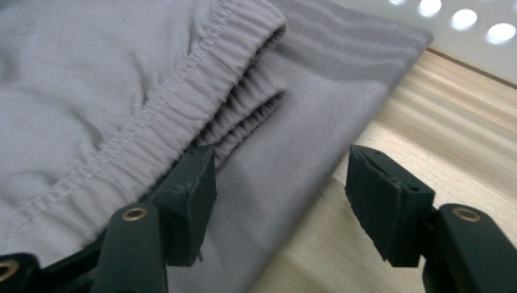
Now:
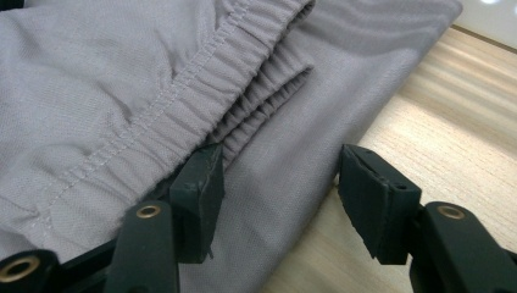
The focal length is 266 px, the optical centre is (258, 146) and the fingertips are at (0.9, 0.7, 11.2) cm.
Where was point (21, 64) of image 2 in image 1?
out of view
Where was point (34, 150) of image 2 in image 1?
[1, 179]
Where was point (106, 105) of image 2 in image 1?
[76, 132]
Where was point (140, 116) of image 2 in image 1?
[109, 143]
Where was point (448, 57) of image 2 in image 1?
[423, 81]
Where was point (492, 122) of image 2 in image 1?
[465, 148]
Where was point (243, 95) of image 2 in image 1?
[213, 121]
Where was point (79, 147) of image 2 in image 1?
[46, 174]
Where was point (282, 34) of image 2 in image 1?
[251, 61]
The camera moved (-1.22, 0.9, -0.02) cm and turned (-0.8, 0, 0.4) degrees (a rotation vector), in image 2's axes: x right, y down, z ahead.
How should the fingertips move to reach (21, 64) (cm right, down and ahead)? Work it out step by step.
In image 1: out of view, so can't triangulate
Depth by eye: about 12.3 cm
Right of the camera = (x - centre x) * depth / focal length = (21 - 258) * 12.3 / 266 = -11.0 cm
Down from the camera = (y - centre y) * depth / focal length = (64 - 146) * 12.3 / 266 = -3.8 cm
From the fingertips = (right, down, depth) - fingertips = (-11.0, -3.8, 12.3) - (0.9, 0.7, 11.2) = (-11.9, -4.5, 1.1) cm
Would the fingertips close on that exact spot? no
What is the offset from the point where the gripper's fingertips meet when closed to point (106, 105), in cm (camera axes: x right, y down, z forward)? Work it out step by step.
In image 1: (76, 132)
Lens distortion: small
Without the rotation = (76, 132) rotated by (0.8, 0, -0.4) degrees = (76, 130)
Disparity in x = 76 - 106 = -30 px
Pixels from centre = 76 - 258 = -182 px
Depth = (focal length * move right - pixels from centre * move ahead) / disparity = (266 * (-1.22) - (-182) * (-0.02)) / (-30) = (-324.52 - 3.64) / (-30) = -328.16 / (-30) = 10.9 cm
Right of the camera = (x - centre x) * depth / focal length = (106 - 258) * 10.9 / 266 = -6.2 cm
Down from the camera = (y - centre y) * depth / focal length = (105 - 146) * 10.9 / 266 = -1.7 cm
From the fingertips = (right, down, depth) - fingertips = (-6.2, -1.7, 10.9) - (0.9, 0.7, 11.2) = (-7.1, -2.4, -0.3) cm
Would the fingertips close on that exact spot? no
